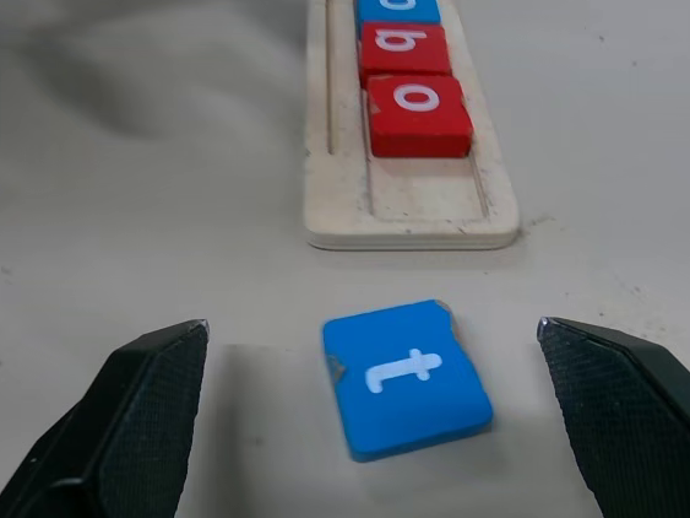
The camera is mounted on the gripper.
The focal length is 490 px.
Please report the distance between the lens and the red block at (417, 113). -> 14.9 centimeters
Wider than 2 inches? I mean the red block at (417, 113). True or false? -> false
